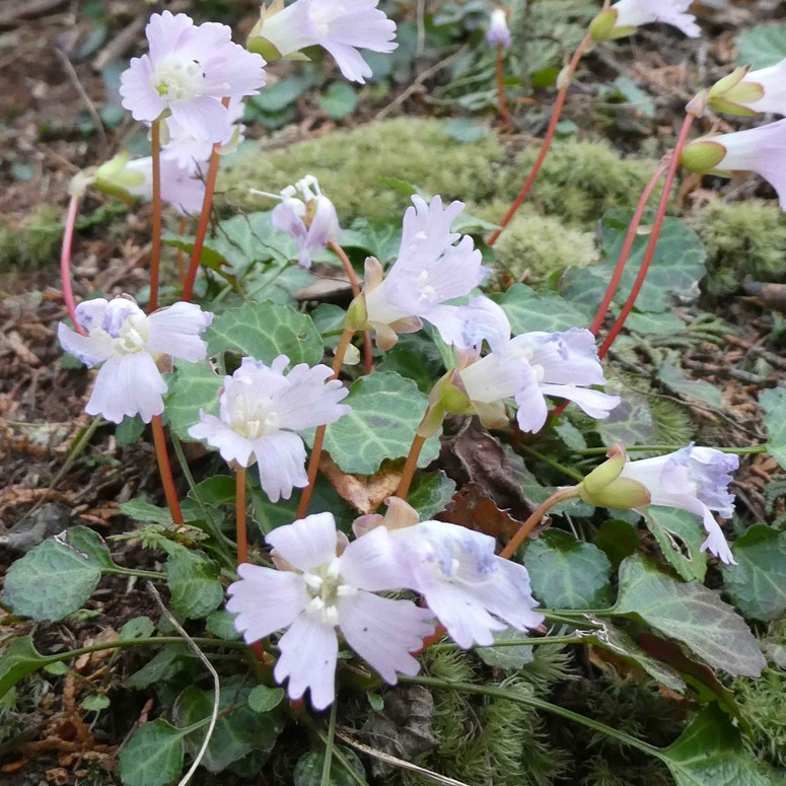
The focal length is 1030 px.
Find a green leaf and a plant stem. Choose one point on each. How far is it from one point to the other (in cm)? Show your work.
Green leaf: pixel (689, 618), depth ≈ 35.7 cm
Plant stem: pixel (540, 706), depth ≈ 35.1 cm
Offset in the image plane ≈ 5.9 cm
Depth offset = 35.7 - 35.1 = 0.6 cm
Straight-line distance = √(offset in the image plane² + depth offset²) = √(5.9² + 0.6²) = 5.9 cm
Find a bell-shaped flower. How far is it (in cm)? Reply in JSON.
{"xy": [329, 605], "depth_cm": 29.6}
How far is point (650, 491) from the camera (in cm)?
33.3
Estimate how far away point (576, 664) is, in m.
0.389
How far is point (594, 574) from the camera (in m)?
0.373
